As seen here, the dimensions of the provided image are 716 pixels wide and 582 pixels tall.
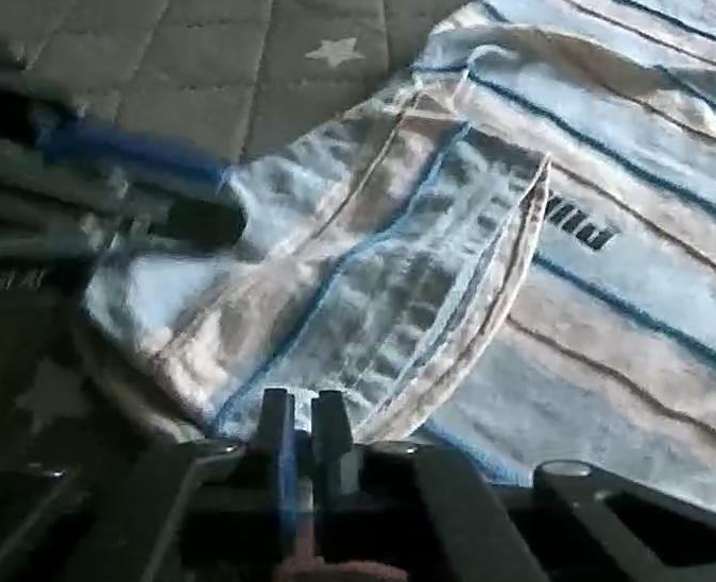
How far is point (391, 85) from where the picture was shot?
28.3 cm

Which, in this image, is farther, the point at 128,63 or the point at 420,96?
the point at 128,63

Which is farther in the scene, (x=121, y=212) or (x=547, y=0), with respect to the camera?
(x=547, y=0)

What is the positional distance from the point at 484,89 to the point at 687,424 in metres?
0.15

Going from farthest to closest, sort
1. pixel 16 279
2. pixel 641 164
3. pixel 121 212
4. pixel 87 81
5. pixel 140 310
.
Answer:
pixel 87 81
pixel 641 164
pixel 140 310
pixel 121 212
pixel 16 279

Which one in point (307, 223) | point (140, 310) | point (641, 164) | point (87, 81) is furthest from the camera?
point (87, 81)

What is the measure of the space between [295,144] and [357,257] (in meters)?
0.06

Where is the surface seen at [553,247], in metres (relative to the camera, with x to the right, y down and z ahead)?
(0.059, -0.012, 0.236)

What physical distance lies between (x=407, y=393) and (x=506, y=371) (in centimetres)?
3.6

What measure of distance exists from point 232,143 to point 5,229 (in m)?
0.15

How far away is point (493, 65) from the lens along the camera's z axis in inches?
11.70

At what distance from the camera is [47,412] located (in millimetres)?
203

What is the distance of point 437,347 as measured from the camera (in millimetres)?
192

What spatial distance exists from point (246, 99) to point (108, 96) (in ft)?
0.20

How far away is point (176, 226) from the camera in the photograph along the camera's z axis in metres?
0.20

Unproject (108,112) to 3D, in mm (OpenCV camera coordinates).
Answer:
(-99, -70, 300)

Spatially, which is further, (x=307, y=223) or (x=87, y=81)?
(x=87, y=81)

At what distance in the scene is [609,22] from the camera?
333 millimetres

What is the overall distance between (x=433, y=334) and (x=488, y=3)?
0.631ft

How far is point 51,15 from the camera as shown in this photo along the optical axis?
1.199 feet

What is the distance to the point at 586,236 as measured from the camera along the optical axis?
0.786 feet

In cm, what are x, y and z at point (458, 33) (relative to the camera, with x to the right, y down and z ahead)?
(4.1, -10.1, 30.2)

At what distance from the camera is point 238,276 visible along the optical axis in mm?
212
